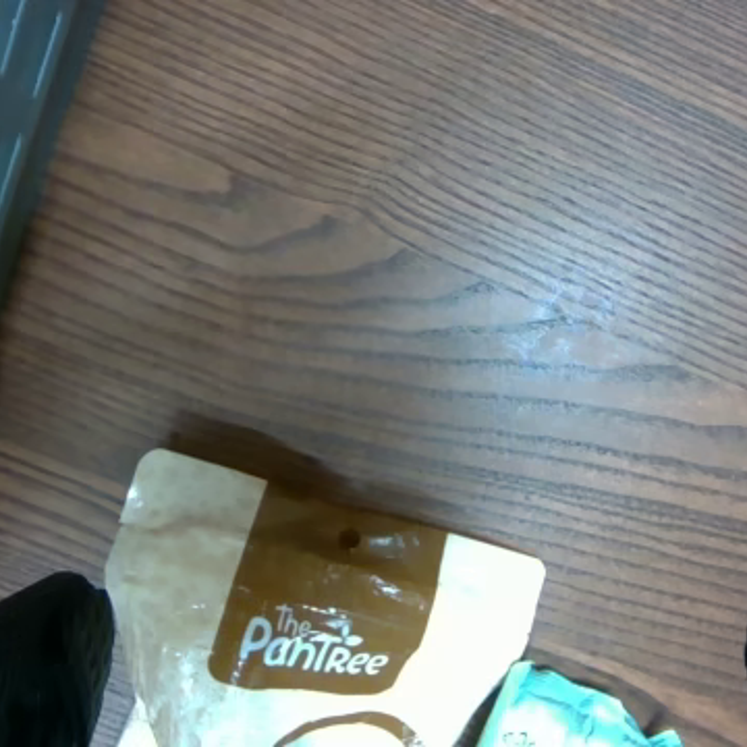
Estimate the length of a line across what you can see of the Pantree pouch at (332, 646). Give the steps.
Physical size ~ 14.3 cm
Opposite edges: (106, 582), (489, 692)
Size in pixels = sqrt((489 - 106)**2 + (692 - 582)**2) = 398 px
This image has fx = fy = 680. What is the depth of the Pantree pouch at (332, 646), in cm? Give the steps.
Depth = focal length * physical size / size in pixels = 680 * 14.3 / 398 = 24.4 cm
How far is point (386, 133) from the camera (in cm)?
24.5
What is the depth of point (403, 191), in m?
0.247
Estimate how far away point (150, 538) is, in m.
0.226
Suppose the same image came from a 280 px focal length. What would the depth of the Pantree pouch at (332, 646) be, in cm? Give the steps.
Depth = focal length * physical size / size in pixels = 280 * 14.3 / 398 = 10.1 cm
